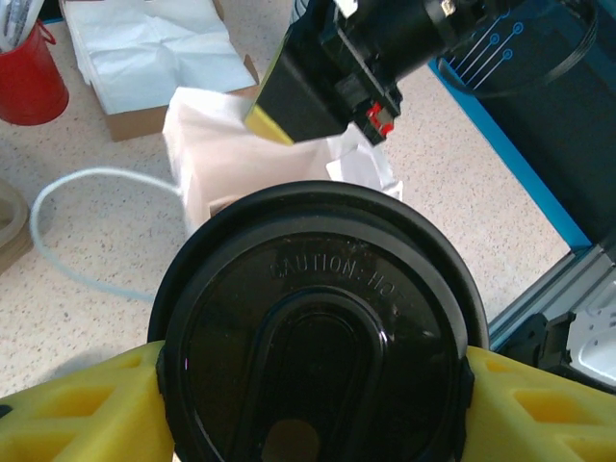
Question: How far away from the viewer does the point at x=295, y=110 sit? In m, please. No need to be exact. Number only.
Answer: 0.22

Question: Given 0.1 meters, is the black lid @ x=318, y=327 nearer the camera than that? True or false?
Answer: true

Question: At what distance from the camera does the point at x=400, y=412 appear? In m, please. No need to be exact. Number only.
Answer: 0.08

